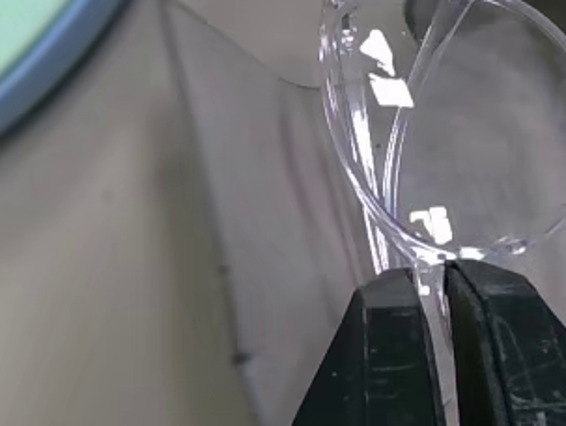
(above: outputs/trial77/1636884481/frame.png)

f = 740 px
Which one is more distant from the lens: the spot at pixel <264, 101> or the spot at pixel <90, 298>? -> the spot at pixel <90, 298>
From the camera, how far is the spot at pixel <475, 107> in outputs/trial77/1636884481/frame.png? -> 13.3 cm
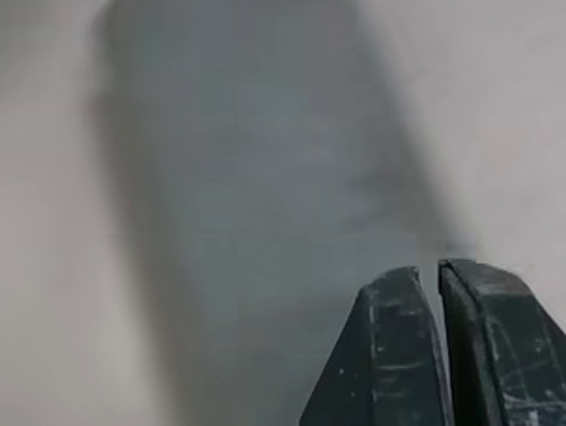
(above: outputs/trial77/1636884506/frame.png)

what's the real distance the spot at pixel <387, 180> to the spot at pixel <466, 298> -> 5.9 cm
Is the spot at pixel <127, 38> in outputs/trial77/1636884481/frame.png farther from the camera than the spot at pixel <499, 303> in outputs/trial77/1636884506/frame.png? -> yep
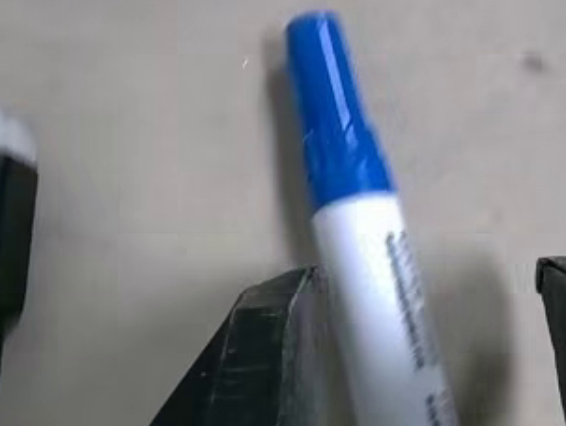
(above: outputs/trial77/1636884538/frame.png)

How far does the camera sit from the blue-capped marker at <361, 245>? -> 10.9 cm
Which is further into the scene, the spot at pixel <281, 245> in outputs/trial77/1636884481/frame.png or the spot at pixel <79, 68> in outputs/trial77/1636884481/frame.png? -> the spot at pixel <79, 68> in outputs/trial77/1636884481/frame.png
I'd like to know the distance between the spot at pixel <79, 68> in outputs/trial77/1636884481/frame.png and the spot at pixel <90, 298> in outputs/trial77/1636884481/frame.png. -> 6.0 cm
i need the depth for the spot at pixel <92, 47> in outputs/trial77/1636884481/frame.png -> 19.2 cm
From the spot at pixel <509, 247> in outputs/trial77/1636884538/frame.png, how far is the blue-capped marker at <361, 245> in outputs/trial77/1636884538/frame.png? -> 2.9 cm
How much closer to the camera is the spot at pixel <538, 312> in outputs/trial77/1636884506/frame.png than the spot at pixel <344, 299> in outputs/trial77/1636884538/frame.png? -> 3.4 cm
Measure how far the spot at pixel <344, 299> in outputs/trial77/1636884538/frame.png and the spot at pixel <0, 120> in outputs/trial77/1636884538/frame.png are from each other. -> 6.3 cm
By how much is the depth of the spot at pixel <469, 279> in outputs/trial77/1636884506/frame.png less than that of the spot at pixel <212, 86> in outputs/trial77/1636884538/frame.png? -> 4.7 cm
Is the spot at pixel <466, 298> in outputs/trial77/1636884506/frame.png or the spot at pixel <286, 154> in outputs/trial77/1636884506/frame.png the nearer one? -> the spot at pixel <466, 298> in outputs/trial77/1636884506/frame.png
